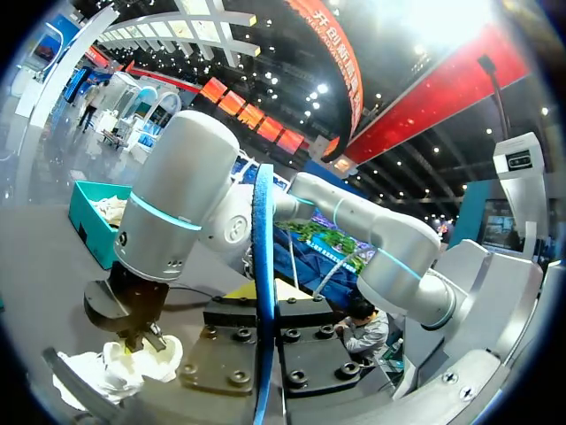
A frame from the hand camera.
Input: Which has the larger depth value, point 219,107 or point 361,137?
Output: point 219,107
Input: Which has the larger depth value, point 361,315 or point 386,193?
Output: point 386,193
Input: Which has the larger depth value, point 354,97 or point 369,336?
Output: point 354,97
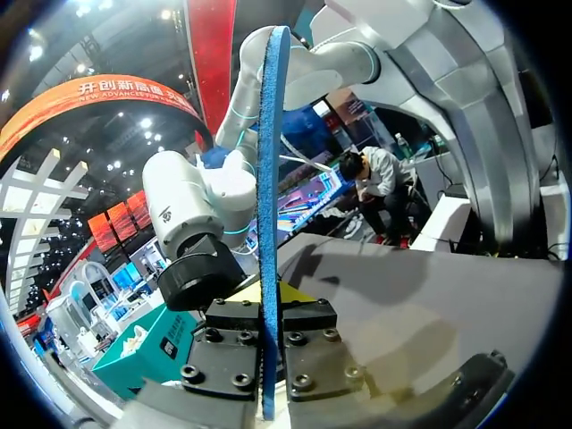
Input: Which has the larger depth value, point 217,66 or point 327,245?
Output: point 217,66
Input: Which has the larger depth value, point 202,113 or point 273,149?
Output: point 202,113
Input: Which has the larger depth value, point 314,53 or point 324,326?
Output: point 314,53
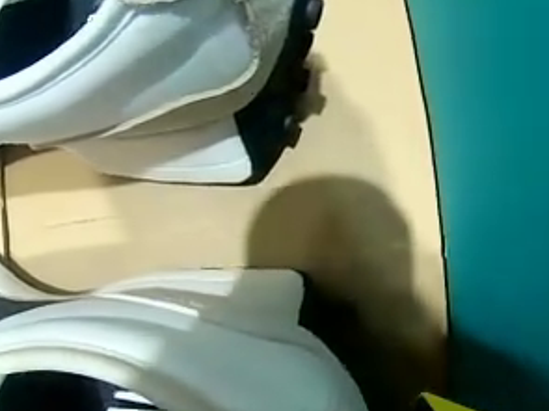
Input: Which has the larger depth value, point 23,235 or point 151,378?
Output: point 23,235
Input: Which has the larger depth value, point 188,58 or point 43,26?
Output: point 43,26
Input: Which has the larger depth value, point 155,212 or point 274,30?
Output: point 155,212
